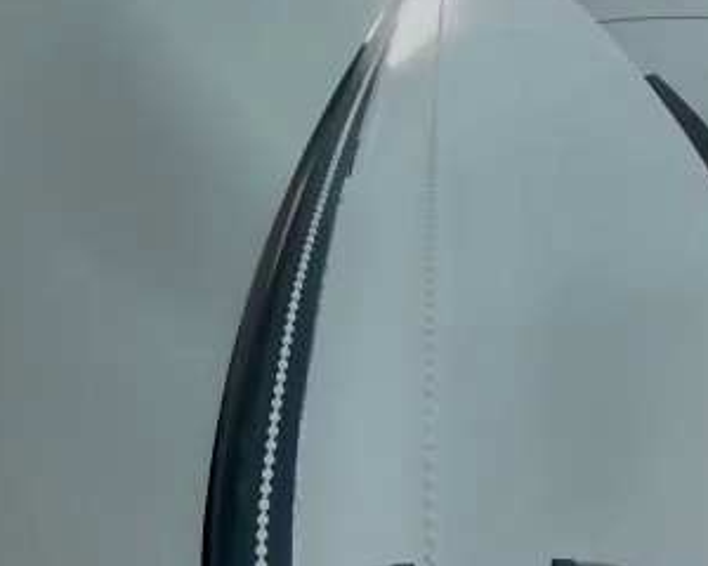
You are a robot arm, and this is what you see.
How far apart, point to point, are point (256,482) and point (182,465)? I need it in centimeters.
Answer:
It's about 3.5 cm.
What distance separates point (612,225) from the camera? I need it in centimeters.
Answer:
I'd estimate 15.7 cm.
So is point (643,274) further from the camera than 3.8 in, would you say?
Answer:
yes
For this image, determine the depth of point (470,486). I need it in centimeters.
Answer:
That's 12.2 cm.
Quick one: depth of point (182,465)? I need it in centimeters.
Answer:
Roughly 15.5 cm.
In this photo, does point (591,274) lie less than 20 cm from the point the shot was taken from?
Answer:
yes
